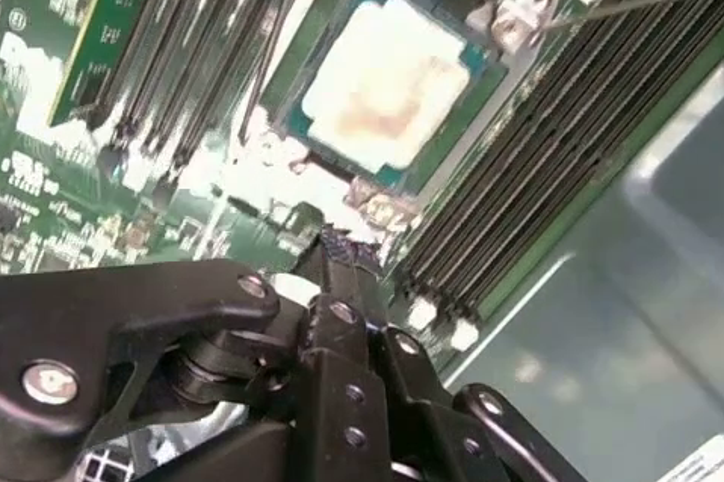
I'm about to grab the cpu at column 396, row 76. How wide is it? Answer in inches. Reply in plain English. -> The span of the cpu at column 396, row 76 from edge to edge is 1.7 in.
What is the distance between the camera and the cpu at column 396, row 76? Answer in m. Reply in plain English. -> The distance from the camera to the cpu at column 396, row 76 is 0.188 m.
